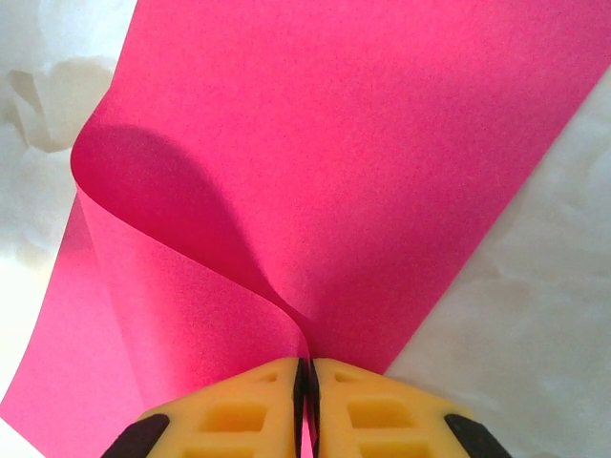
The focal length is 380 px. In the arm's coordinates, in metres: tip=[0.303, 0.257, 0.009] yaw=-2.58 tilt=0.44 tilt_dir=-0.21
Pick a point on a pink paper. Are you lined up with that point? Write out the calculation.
Pink paper: at (293, 167)
Where the gripper would land: (308, 374)
Offset right in the image ~ -0.002 m
Offset up in the image ~ 0.051 m
Image right, in the arm's axes = (cos(yaw), sin(yaw)) = (cos(-2.58), sin(-2.58)) = (-0.846, -0.533)
Image up, in the arm's axes = (-sin(yaw), cos(yaw)) = (0.533, -0.846)
Move = offset right * image right + offset up * image up = -0.002 * (-0.846, -0.533) + 0.051 * (0.533, -0.846) = (0.029, -0.042) m
Goal = tip + move = (0.303, 0.257) + (0.029, -0.042) = (0.332, 0.215) m
Length of the move = sqrt(0.029**2 + (-0.042)**2) = 0.051 m
Lined up (within 0.02 m)? 0.051 >= 0.02, so no
